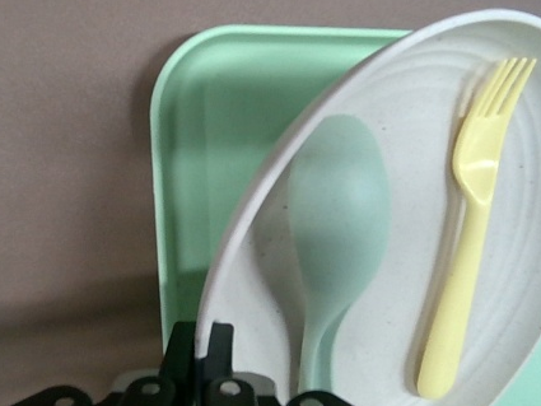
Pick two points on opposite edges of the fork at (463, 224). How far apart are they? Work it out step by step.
Actual size: about 14.0 cm
Edge pixels: (421, 395), (505, 60)
Size in the image = sqrt((505 - 421)^2 + (395 - 60)^2) = 345 px
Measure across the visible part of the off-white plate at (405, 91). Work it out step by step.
Actual size: about 14.5 cm
Edge pixels: (332, 378), (528, 14)
Size in the image = sqrt((528 - 332)^2 + (378 - 14)^2) = 413 px
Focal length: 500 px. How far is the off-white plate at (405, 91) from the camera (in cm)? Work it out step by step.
Distance from the camera = focal length * actual size / size in the image = 500 * 14.5 / 413 = 17.6 cm
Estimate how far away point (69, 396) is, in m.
0.112
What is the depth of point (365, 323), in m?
0.192
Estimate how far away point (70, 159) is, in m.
0.186
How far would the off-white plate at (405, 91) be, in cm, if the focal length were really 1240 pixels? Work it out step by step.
Distance from the camera = focal length * actual size / size in the image = 1240 * 14.5 / 413 = 43.5 cm
